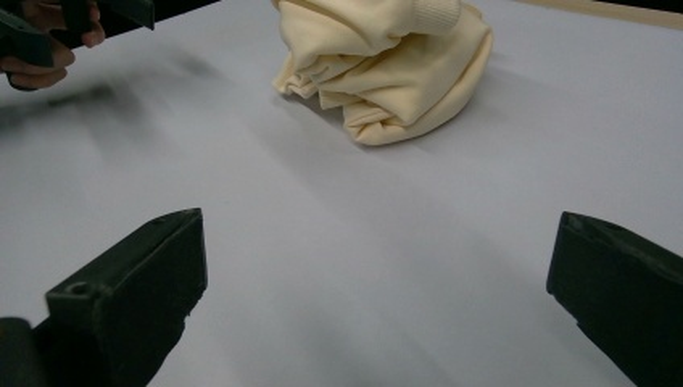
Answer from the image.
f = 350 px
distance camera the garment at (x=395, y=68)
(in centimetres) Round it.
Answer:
20
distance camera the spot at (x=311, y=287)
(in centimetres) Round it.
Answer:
17
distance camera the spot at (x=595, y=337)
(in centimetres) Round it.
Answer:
8
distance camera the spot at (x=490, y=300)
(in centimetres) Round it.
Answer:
15
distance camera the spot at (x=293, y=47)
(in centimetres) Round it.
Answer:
19
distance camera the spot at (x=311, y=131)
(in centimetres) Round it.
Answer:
26
